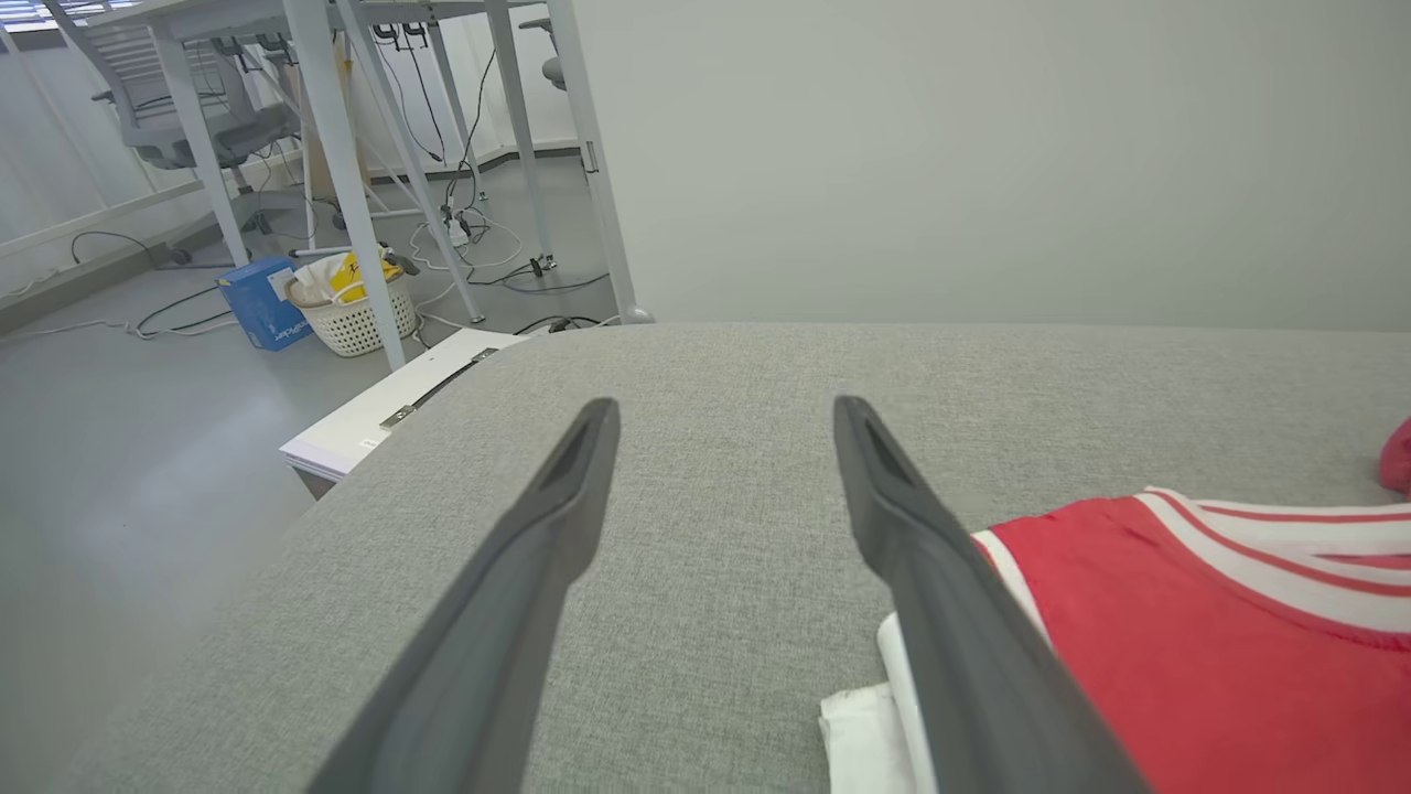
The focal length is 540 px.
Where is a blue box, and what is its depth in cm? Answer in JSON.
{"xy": [251, 285], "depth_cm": 127.4}
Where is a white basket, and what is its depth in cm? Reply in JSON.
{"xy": [340, 321], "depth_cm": 121.6}
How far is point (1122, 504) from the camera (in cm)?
20.5
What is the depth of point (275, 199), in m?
2.33
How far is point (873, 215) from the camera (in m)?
0.56
